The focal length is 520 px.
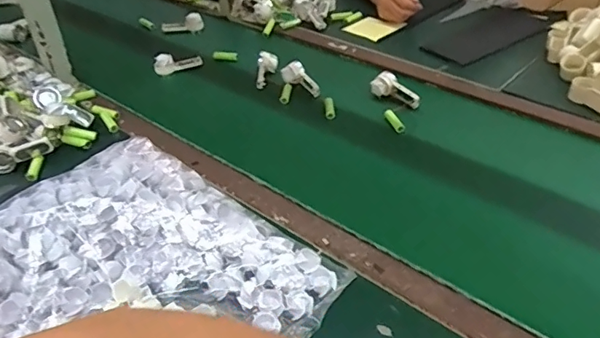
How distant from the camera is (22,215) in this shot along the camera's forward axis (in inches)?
23.40

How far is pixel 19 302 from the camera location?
21.19 inches

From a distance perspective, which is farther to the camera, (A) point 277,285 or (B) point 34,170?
(B) point 34,170

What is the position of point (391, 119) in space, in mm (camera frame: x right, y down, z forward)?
(151, -81, 864)

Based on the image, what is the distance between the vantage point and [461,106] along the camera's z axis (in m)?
0.89

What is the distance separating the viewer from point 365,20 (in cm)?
120.2

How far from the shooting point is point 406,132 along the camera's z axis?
2.814 feet

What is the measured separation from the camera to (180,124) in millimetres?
1097

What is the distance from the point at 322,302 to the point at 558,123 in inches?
21.20

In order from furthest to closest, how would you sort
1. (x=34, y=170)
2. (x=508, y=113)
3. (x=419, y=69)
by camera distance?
1. (x=419, y=69)
2. (x=508, y=113)
3. (x=34, y=170)

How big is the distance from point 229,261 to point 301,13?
777mm

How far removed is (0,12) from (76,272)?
3.645 ft

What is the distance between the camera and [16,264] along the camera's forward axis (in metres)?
0.56

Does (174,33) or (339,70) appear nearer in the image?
(339,70)

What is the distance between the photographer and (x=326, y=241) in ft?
2.17

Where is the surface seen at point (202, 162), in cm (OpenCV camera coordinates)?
(-15.1, -1.1, 81.2)

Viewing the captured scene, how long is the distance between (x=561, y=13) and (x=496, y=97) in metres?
0.44

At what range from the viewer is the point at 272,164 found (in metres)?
0.97

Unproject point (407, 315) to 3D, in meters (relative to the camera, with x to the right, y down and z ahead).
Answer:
(0.117, 0.159, 0.566)

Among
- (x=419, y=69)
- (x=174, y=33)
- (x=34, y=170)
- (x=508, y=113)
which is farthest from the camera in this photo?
(x=174, y=33)

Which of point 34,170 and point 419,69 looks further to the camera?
point 419,69

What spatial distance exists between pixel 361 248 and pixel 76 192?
352mm

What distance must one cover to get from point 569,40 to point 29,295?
1.00 m
